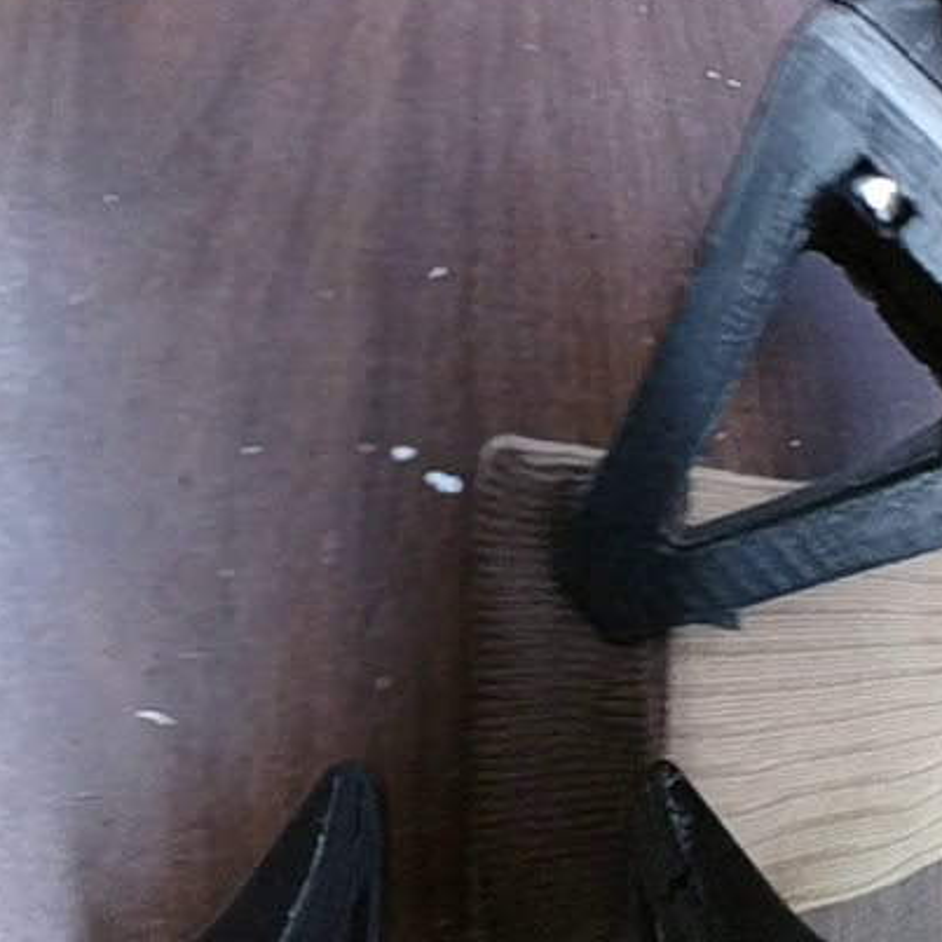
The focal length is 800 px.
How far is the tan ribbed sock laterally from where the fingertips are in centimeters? Right by 7.8 centimeters.
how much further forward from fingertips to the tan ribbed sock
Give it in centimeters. 3.2 centimeters.
